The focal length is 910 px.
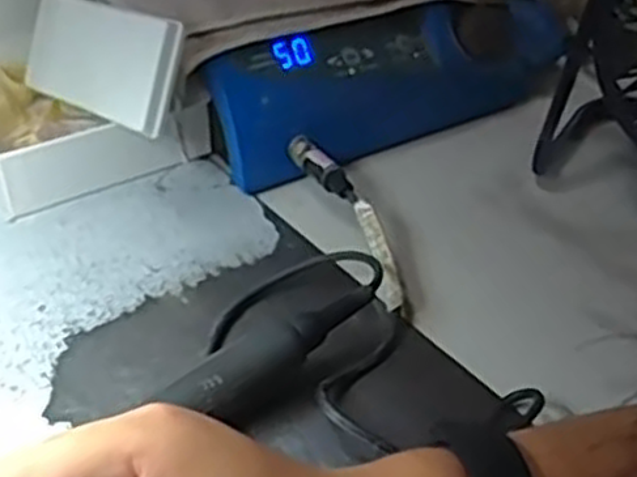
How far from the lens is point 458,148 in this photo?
608mm

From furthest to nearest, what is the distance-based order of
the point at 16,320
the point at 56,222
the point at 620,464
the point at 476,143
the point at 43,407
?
the point at 476,143, the point at 56,222, the point at 16,320, the point at 43,407, the point at 620,464

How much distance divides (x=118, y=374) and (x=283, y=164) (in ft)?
0.561

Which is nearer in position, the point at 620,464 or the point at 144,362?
the point at 620,464

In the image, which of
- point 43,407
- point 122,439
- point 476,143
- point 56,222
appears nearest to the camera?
point 122,439

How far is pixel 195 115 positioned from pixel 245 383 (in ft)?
0.664

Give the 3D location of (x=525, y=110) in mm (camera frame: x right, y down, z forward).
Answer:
(146, -89, 636)

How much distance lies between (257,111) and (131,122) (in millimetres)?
75

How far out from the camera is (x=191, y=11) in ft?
1.767

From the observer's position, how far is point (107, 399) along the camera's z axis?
0.424m

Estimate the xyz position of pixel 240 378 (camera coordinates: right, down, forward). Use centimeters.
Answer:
(-3.4, 6.2, 39.9)

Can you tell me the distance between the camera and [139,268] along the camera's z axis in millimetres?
493

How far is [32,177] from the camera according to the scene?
20.20 inches

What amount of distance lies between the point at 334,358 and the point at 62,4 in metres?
0.278

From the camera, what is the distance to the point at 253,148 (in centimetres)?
53.6

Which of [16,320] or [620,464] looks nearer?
[620,464]

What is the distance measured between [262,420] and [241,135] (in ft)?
0.607

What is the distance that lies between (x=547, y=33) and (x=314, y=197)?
225 millimetres

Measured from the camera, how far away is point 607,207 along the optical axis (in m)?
0.559

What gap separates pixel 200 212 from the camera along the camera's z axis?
0.532m

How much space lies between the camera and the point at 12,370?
43.7cm

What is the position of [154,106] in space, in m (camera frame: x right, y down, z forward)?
(-0.084, -0.067, 0.488)

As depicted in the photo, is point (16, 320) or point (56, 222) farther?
point (56, 222)
